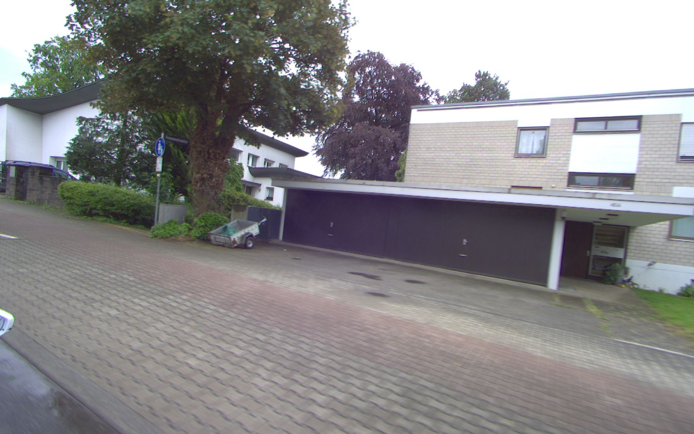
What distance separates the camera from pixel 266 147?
34.6 metres

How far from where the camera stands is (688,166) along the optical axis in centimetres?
1294

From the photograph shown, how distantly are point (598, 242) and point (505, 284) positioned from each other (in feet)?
29.6

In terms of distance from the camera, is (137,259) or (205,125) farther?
(205,125)

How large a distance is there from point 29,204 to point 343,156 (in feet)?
92.8

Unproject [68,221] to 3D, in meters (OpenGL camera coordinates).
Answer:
(-9.65, 0.18, -12.27)

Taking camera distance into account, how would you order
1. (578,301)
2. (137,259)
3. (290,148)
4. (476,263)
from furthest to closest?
(290,148), (476,263), (578,301), (137,259)

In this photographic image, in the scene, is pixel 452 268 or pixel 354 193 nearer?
pixel 452 268

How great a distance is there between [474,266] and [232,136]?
8939 mm

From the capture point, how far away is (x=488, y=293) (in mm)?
8367

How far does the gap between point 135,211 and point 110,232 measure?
4.05m

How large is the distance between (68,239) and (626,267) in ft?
58.9

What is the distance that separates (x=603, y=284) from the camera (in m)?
13.4

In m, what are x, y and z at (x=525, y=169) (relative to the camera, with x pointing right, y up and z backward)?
(7.73, 2.44, -15.64)

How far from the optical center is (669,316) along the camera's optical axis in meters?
8.06

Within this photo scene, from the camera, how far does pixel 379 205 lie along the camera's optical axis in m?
13.0

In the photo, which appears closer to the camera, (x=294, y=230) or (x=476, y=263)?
(x=476, y=263)

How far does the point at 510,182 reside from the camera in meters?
15.9

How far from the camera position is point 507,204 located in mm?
10833

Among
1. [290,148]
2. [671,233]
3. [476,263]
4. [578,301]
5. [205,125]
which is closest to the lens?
[578,301]

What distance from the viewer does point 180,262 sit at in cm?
758

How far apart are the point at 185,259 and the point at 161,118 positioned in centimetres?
1298

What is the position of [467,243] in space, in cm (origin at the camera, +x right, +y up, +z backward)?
(378, -52, -1137)
